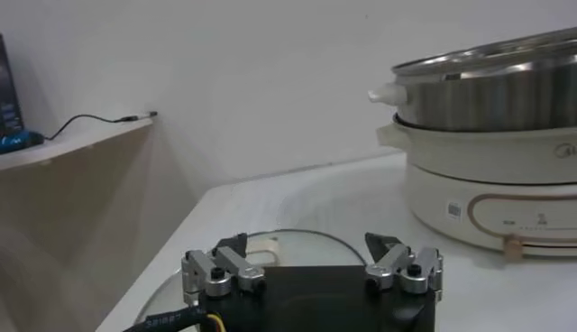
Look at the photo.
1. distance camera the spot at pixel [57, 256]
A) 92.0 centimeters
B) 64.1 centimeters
A)
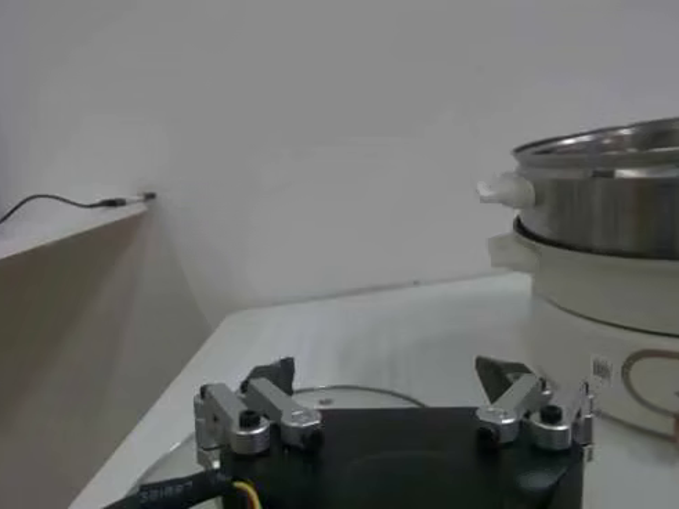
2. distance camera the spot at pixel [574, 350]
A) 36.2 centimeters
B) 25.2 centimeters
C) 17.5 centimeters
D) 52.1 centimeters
A)
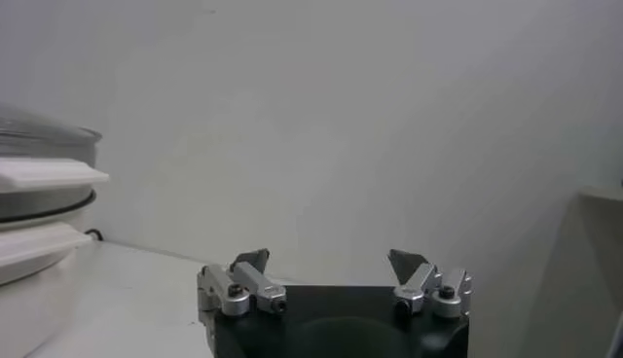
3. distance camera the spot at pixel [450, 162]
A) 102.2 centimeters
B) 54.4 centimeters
B)
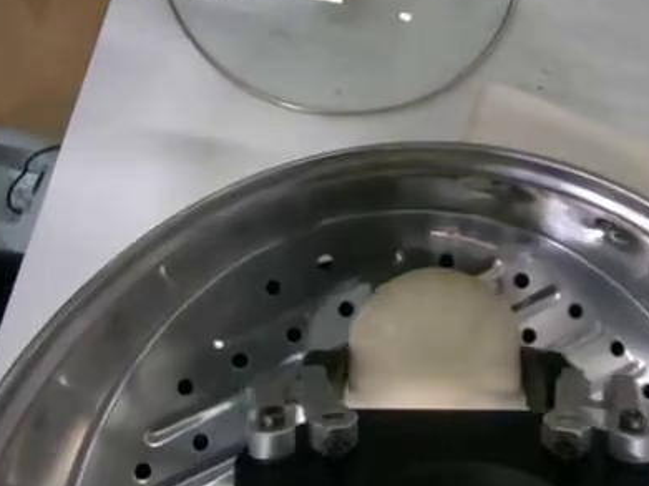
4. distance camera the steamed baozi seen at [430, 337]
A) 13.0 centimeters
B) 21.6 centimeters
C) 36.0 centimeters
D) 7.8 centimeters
B)
